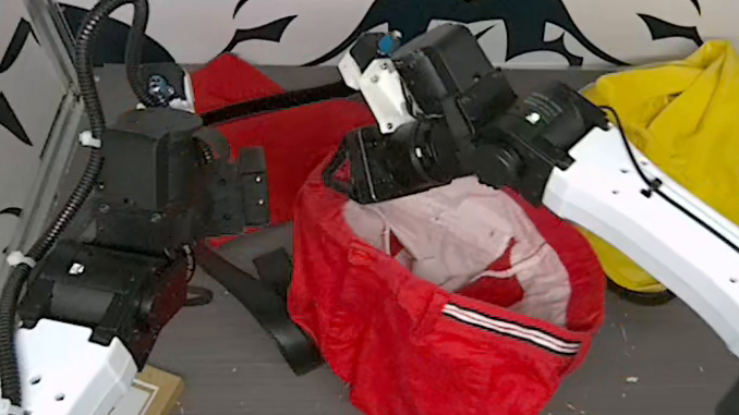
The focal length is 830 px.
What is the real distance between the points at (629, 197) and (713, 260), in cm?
6.7
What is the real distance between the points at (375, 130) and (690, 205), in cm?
27.6
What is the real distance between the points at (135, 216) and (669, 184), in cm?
35.8
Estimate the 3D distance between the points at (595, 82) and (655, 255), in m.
0.566
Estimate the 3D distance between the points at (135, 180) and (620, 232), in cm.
32.5
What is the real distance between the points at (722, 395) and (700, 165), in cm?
53.9
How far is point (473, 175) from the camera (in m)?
0.624
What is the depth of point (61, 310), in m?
0.509
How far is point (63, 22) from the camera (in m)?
1.191
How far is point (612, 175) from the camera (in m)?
0.565
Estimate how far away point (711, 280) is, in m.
0.526
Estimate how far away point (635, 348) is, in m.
0.953
